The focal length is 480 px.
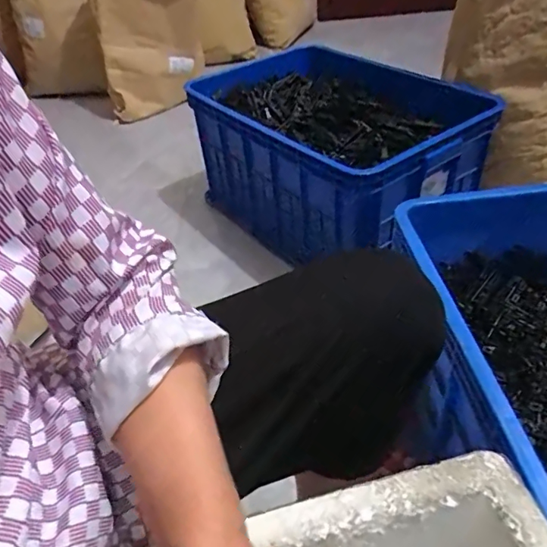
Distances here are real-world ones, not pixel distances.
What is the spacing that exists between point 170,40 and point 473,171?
1110 millimetres

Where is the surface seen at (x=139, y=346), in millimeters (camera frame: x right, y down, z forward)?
(-81, 44, 291)

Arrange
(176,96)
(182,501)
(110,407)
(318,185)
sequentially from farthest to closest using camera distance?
(176,96) → (318,185) → (110,407) → (182,501)

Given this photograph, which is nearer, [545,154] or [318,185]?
[318,185]

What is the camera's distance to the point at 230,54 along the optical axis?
1976 millimetres

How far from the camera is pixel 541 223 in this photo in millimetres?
686

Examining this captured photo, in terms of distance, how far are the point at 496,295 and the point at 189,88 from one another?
0.795 meters

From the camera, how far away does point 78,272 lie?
0.298 m

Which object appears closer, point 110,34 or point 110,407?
point 110,407

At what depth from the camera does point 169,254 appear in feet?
1.160

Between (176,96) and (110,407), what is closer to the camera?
(110,407)

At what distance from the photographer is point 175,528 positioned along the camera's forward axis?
242 millimetres

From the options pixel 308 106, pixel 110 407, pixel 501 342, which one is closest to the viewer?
pixel 110 407

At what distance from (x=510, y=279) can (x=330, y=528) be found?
0.534 meters

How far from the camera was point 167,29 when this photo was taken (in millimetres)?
1559

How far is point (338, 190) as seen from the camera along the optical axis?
0.825 meters

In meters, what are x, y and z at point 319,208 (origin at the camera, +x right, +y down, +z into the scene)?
(0.082, -0.115, 0.856)

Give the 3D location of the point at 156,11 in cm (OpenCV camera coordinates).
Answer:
(-37.2, -83.2, 152.6)

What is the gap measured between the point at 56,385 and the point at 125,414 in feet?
0.310

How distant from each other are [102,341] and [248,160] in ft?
2.475

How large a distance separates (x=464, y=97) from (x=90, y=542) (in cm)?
96.8

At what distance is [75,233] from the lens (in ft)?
0.956

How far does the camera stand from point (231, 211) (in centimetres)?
117.1
